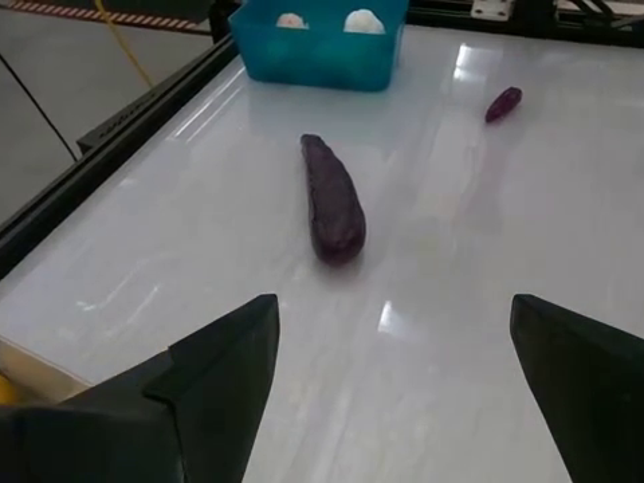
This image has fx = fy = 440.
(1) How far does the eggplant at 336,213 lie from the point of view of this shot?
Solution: 31.2 cm.
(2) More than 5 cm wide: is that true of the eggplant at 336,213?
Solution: No.
